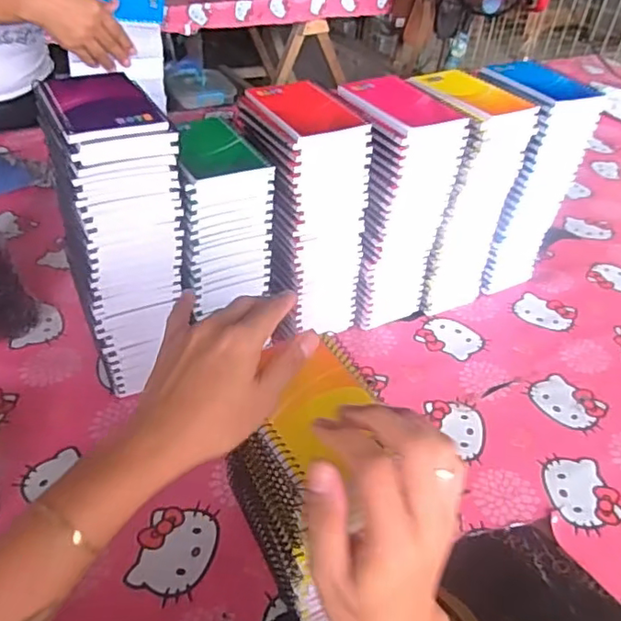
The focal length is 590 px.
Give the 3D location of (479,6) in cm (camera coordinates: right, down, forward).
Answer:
(67.7, -121.9, 237.5)

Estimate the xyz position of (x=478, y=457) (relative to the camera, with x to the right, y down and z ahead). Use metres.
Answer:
(0.180, 0.158, 0.636)

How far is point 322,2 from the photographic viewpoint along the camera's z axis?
247.6 centimetres

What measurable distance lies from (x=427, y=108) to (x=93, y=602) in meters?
0.573

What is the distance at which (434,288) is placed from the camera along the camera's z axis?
2.620ft

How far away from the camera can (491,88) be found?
2.284 ft

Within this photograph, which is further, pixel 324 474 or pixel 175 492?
pixel 175 492

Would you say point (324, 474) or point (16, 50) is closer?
point (324, 474)

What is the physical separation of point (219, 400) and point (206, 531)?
9.99 inches

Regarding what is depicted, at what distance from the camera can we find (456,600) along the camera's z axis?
20.12 inches

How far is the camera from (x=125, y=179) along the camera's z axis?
50.7cm

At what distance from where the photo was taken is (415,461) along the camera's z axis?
0.299 m

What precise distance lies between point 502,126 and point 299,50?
7.205 ft

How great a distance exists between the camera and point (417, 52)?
2.592 metres

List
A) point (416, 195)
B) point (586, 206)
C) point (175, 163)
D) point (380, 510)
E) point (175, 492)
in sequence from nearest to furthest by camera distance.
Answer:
point (380, 510) < point (175, 163) < point (175, 492) < point (416, 195) < point (586, 206)

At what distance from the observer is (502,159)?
0.692 meters

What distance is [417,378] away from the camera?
0.720 metres

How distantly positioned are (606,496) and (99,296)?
21.71 inches

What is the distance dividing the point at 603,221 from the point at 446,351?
489 mm

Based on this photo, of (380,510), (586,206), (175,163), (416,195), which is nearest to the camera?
(380,510)

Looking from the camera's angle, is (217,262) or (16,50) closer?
(217,262)

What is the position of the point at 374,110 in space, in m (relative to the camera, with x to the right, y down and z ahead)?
(0.068, -0.212, 0.626)

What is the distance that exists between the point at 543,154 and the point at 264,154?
1.147 ft
